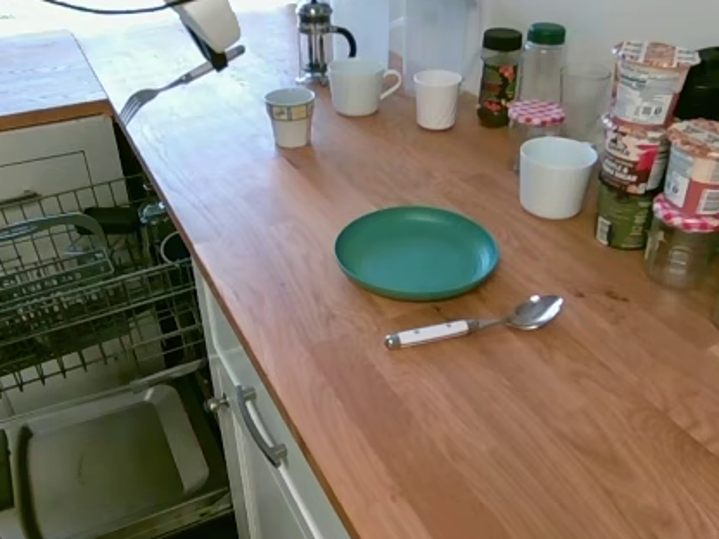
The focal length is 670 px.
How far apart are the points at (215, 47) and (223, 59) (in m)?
0.134
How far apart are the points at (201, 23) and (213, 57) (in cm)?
14.6
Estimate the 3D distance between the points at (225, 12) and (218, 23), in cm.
1.4
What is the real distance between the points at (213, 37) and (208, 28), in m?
0.013
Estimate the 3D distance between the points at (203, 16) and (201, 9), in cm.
0.8
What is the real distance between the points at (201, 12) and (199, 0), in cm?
1.2
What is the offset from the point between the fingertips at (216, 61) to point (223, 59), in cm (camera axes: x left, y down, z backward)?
-1.2, 0.1, 1.0
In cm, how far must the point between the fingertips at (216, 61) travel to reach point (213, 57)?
2.7
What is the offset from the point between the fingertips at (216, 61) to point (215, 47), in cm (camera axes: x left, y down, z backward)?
-3.1, 2.5, 14.1
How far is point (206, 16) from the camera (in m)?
0.736
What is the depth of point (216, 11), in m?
0.740
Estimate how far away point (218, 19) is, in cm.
74.7
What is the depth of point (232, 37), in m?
0.772
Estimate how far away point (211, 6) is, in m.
0.733
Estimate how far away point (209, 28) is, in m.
0.747
